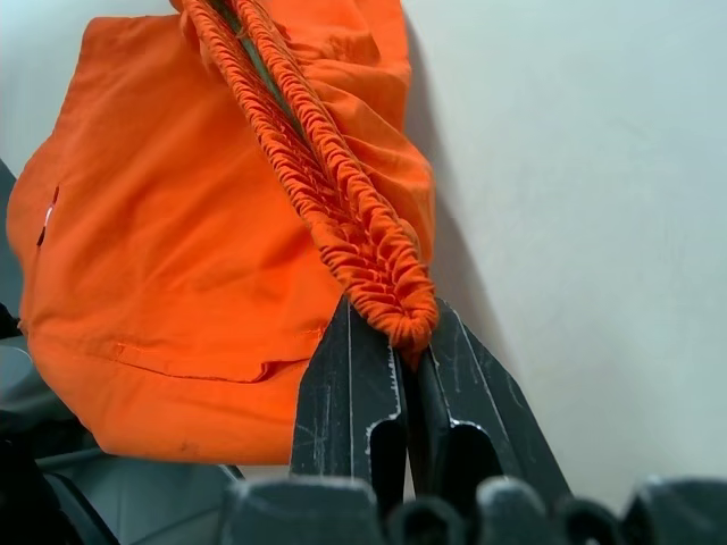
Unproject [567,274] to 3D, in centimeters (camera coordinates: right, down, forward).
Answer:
(9.6, 0.1, 20.5)

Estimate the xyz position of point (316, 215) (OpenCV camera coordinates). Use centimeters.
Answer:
(-0.7, -1.0, 8.0)

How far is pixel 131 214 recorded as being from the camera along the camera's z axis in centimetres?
20.8

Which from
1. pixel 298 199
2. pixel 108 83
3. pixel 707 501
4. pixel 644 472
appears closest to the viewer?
pixel 707 501

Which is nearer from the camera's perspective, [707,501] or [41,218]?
[707,501]

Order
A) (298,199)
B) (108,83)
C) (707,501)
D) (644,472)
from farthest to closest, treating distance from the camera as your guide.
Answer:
1. (108,83)
2. (644,472)
3. (298,199)
4. (707,501)

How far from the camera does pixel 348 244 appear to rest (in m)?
0.08

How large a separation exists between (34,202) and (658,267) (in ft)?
1.00

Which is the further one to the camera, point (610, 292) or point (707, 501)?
point (610, 292)

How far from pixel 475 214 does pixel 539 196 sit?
0.03m

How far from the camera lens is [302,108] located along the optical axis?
98mm

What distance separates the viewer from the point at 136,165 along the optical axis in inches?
8.46

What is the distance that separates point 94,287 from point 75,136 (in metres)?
0.09

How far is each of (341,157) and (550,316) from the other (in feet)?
0.49

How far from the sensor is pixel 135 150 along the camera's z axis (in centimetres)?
21.9

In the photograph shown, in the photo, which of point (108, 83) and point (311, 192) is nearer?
point (311, 192)

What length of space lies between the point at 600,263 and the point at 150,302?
7.83 inches

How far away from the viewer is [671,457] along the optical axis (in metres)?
0.17

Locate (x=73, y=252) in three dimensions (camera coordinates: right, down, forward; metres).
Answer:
(-0.130, -0.009, 0.202)

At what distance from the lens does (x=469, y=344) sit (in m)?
0.07

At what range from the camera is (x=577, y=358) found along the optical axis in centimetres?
19.1

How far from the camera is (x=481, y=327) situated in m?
0.20
